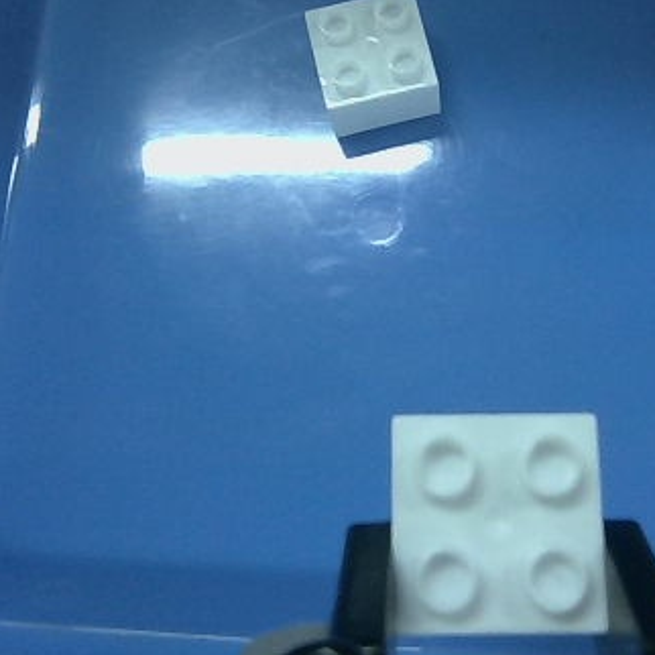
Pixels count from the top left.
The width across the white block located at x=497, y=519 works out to 0.031 m.
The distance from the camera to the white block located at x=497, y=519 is 0.139 m.
